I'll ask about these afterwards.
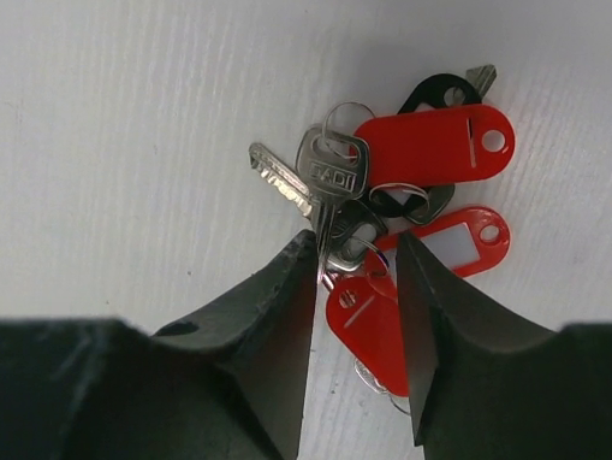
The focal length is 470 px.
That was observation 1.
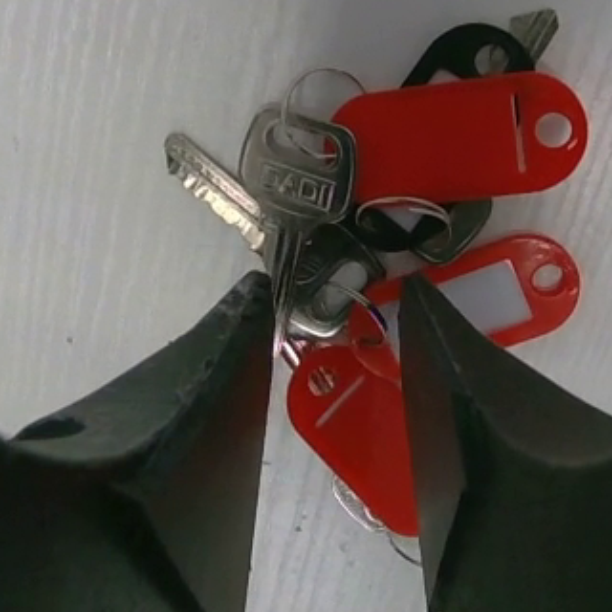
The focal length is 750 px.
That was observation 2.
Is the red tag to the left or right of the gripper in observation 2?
right
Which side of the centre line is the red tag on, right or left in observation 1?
right
